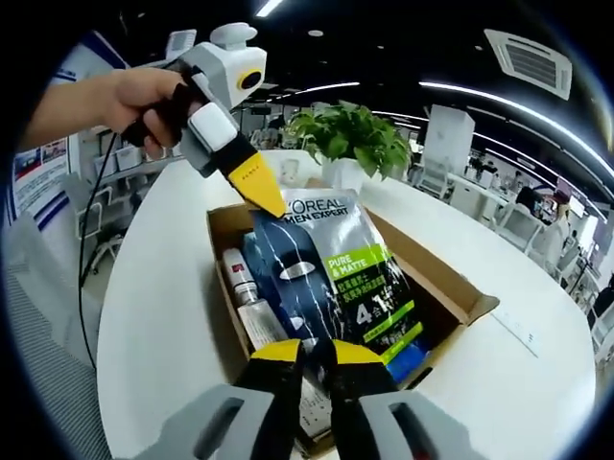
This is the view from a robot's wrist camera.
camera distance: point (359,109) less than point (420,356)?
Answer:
No.
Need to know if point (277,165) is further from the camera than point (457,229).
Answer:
Yes.
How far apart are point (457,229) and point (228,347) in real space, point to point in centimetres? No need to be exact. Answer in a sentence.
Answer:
It comes to 70 cm.
